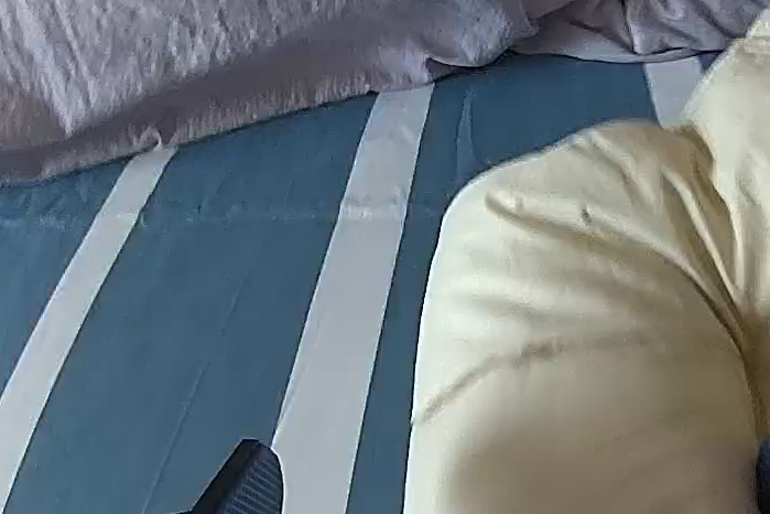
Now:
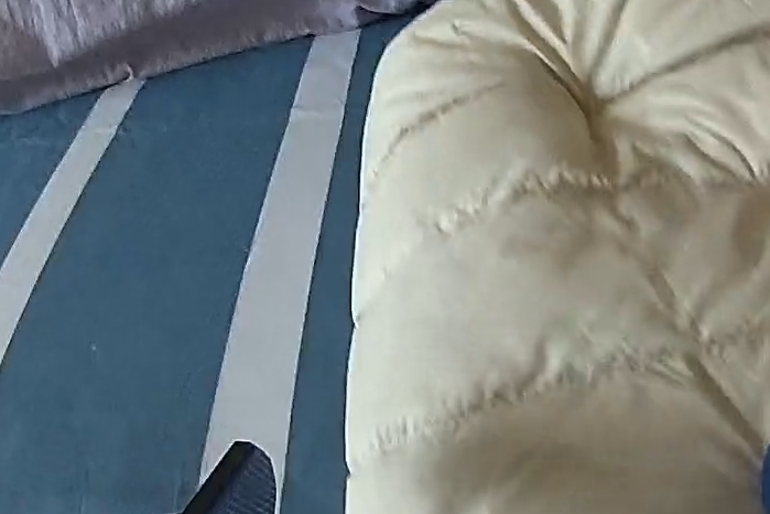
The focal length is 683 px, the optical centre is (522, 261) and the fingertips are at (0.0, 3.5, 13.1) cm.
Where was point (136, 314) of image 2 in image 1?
[143, 492]
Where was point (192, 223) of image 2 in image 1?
[212, 366]
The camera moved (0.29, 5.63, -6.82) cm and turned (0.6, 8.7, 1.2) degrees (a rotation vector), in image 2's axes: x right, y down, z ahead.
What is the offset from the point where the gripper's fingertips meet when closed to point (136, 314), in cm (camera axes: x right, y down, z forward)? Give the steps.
Same point in image 1: (143, 492)
Lens distortion: too large to triangulate
Depth by eye ≈ 22.7 cm
Right of the camera ≈ -14.6 cm
Down from the camera ≈ 2.0 cm
From the fingertips = (right, down, depth) - fingertips = (-14.6, 2.0, 22.7) - (0.0, 3.5, 13.1) = (-14.6, -1.5, 9.6) cm
Between the fingers? no
